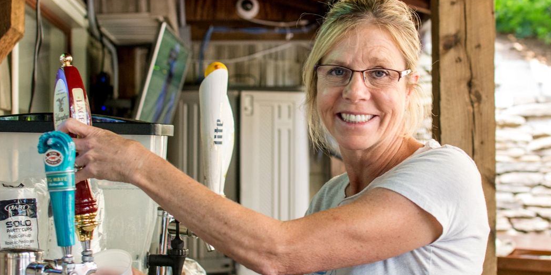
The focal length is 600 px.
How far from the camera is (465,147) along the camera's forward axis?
2.10m

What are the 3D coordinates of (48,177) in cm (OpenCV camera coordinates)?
(-29, 5, 77)

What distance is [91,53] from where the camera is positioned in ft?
12.2

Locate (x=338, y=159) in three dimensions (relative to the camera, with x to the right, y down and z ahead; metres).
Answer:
(0.52, 0.18, 4.92)

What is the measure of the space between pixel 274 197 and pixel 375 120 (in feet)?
10.7

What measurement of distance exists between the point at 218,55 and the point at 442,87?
2984 millimetres

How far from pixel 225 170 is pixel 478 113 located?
1259mm

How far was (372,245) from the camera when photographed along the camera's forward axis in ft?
3.22

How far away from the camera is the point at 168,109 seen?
13.0 feet

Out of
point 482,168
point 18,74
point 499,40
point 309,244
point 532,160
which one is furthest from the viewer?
point 499,40

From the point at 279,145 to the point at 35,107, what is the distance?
1966 millimetres

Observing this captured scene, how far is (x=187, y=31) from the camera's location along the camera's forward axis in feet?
14.2

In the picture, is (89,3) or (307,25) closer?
(89,3)

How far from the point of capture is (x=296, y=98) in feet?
15.3

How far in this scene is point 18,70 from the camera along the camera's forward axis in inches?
101

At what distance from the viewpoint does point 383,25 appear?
1205 millimetres

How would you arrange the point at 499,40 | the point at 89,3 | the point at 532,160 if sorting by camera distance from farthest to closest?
the point at 499,40 > the point at 532,160 > the point at 89,3

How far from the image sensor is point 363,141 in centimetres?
123

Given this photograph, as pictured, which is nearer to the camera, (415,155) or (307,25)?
(415,155)

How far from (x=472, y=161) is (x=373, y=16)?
0.35m

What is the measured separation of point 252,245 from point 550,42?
8.47 metres

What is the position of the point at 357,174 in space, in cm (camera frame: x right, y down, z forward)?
(18, 8, 134)

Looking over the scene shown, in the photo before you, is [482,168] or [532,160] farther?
[532,160]
